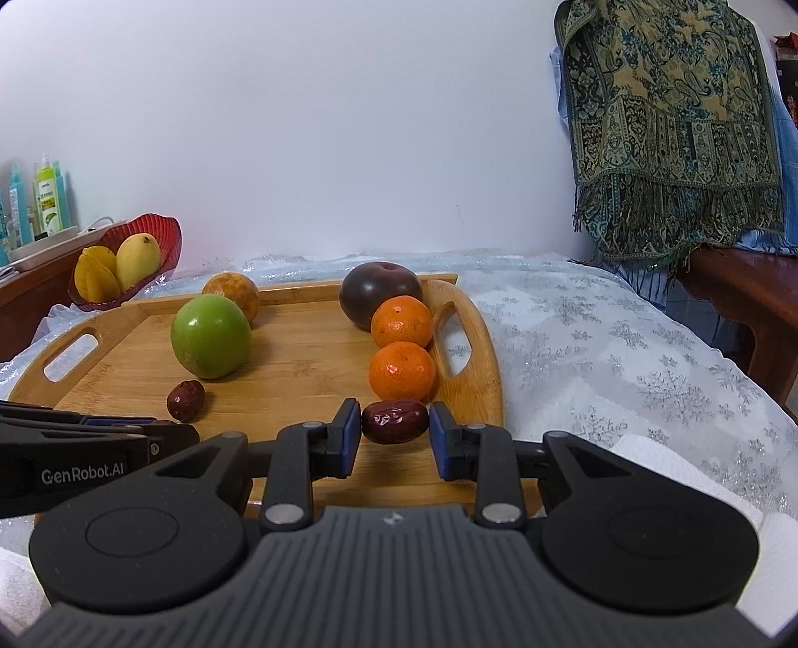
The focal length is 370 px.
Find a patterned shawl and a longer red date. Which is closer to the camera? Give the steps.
Patterned shawl: at (669, 124), depth ≈ 46.4 cm
Longer red date: at (394, 420), depth ≈ 13.4 cm
Comparison: 13.4 < 46.4
Closer: longer red date
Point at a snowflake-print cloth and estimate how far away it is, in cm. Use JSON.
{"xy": [623, 349], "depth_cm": 25.2}
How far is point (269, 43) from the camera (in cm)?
52.4
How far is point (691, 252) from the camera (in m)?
0.46
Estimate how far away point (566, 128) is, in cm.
58.3
